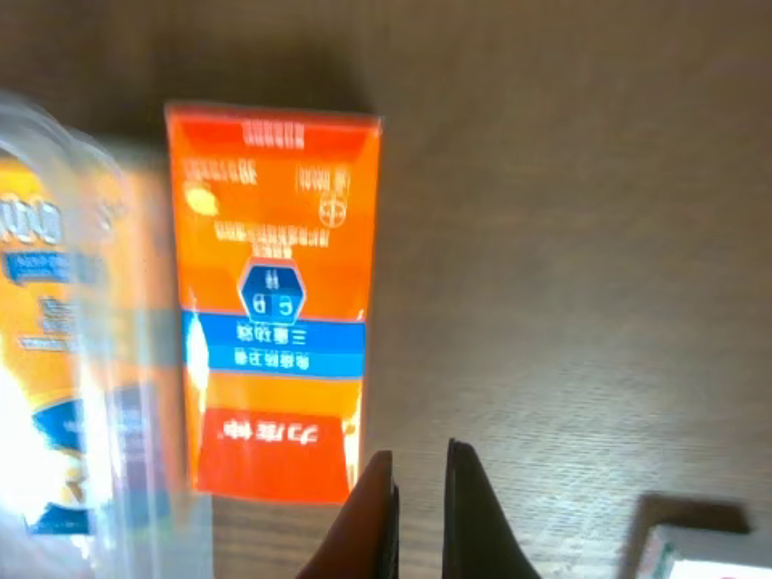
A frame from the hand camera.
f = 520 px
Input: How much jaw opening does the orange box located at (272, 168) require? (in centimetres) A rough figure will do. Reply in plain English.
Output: Roughly 7 centimeters.
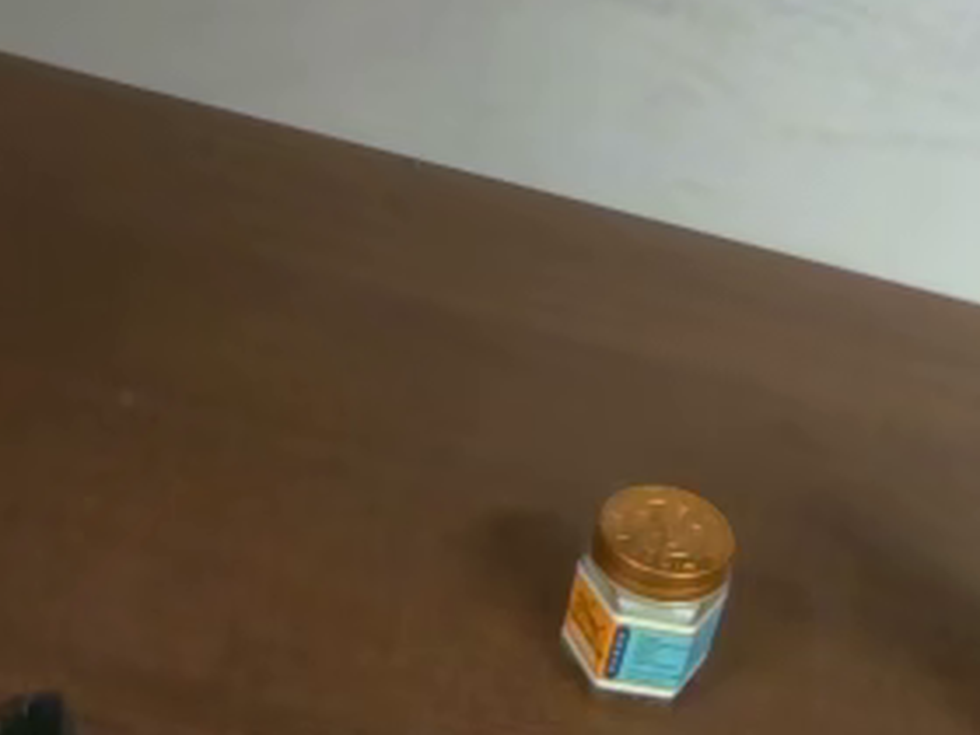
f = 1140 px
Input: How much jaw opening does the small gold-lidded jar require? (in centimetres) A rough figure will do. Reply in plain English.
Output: Roughly 4 centimeters.
